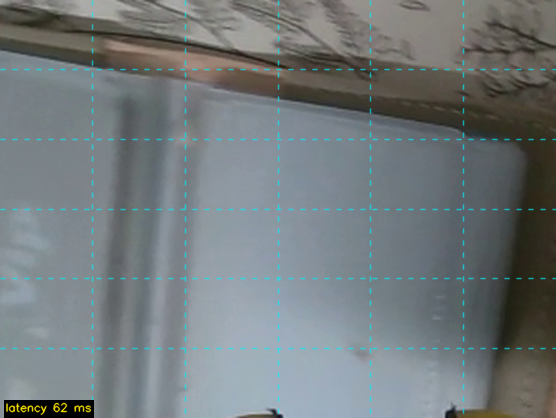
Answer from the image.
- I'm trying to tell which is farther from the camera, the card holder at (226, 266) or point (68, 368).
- point (68, 368)
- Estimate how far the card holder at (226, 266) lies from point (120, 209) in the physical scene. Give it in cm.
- 2.7 centimeters
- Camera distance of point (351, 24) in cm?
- 13.2 centimeters
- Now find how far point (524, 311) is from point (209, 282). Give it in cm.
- 6.1 centimeters
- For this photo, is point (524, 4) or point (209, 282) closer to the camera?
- point (524, 4)
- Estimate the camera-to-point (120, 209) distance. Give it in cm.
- 15.3 centimeters
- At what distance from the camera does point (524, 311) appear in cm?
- 12.0 centimeters
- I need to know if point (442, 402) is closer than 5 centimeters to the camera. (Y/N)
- N
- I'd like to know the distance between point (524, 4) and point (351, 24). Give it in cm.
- 3.2 centimeters
